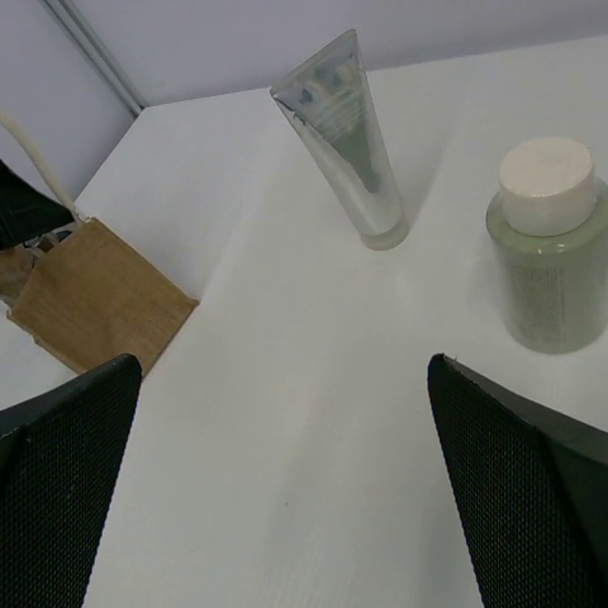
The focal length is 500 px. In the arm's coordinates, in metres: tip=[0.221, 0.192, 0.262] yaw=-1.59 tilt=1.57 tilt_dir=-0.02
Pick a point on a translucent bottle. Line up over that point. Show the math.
Translucent bottle: at (551, 214)
Going straight down, the gripper lands at: (454, 545)
Error right in the picture: about 0.107 m
Error up in the picture: about 0.122 m
Picture right, in the arm's axes = (cos(yaw), sin(yaw)) = (cos(-1.59), sin(-1.59)) = (-0.019, -1.000)
Picture up, in the arm's axes = (-sin(yaw), cos(yaw)) = (1.000, -0.019)
Move = error right * picture right + error up * picture up = 0.107 * (-0.019, -1.000) + 0.122 * (1.000, -0.019) = (0.120, -0.109) m
Target = tip + move = (0.221, 0.192) + (0.120, -0.109) = (0.341, 0.083) m
Length of the move = sqrt(0.120^2 + (-0.109)^2) = 0.162 m
Lined up already (within 0.02 m)? 0.162 >= 0.02, so no
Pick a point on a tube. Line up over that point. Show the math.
Tube: at (323, 98)
Going straight down, the gripper lands at: (454, 545)
Error right in the picture: about -0.002 m
Error up in the picture: about 0.269 m
Picture right, in the arm's axes = (cos(yaw), sin(yaw)) = (cos(-1.59), sin(-1.59)) = (-0.019, -1.000)
Picture up, in the arm's axes = (-sin(yaw), cos(yaw)) = (1.000, -0.019)
Move = error right * picture right + error up * picture up = -0.002 * (-0.019, -1.000) + 0.269 * (1.000, -0.019) = (0.269, -0.003) m
Target = tip + move = (0.221, 0.192) + (0.269, -0.003) = (0.490, 0.189) m
Length of the move = sqrt(0.269^2 + (-0.003)^2) = 0.269 m
Lined up already (within 0.02 m)? 0.269 >= 0.02, so no
